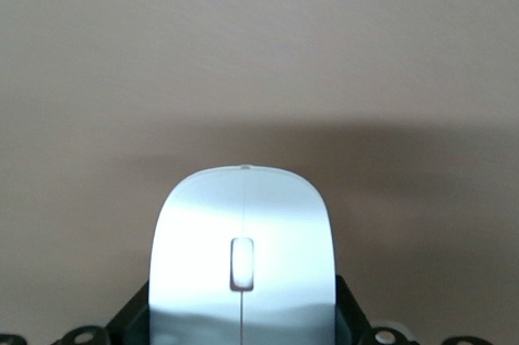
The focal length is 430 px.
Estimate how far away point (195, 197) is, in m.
0.130
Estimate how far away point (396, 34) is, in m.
0.179
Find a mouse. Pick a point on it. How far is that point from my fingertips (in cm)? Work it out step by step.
Where the fingertips would meet: at (246, 294), depth ≈ 16.4 cm
Mouse: at (244, 275), depth ≈ 12.3 cm
Ahead = object depth - fingertip depth = 12.3 - 16.4 = -4.1 cm
Right of the fingertips ≈ 0.2 cm
Down from the fingertips ≈ -2.1 cm
Distance = sqrt(ahead^2 + right^2 + down^2) = sqrt((-4.1)^2 + 0.2^2 + (-2.1)^2) = 4.6 cm
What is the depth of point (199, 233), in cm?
12.6
